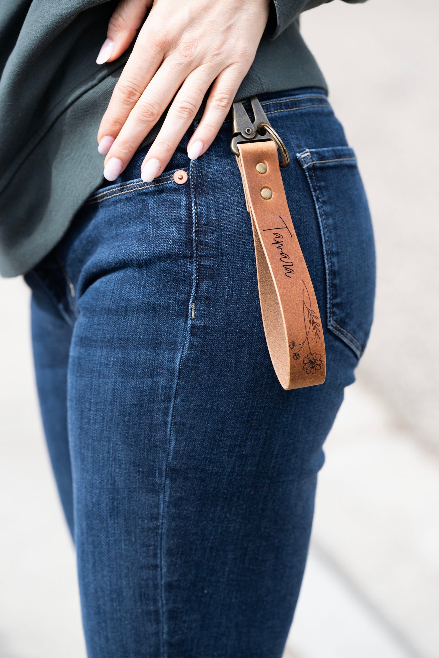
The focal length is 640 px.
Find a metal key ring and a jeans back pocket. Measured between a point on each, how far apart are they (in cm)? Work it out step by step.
Metal key ring: pixel (276, 142), depth ≈ 41.5 cm
Jeans back pocket: pixel (344, 241), depth ≈ 43.6 cm
Offset across the image ≈ 7.7 cm
Depth offset = 43.6 - 41.5 = 2.1 cm
Total distance = √(offset across the image² + depth offset²) = √(7.7² + 2.1²) = 8.0 cm
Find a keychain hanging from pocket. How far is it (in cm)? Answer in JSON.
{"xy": [278, 254], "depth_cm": 39.4}
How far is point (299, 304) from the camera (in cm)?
39.3
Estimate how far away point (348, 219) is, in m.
0.441
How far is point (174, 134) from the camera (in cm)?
40.7
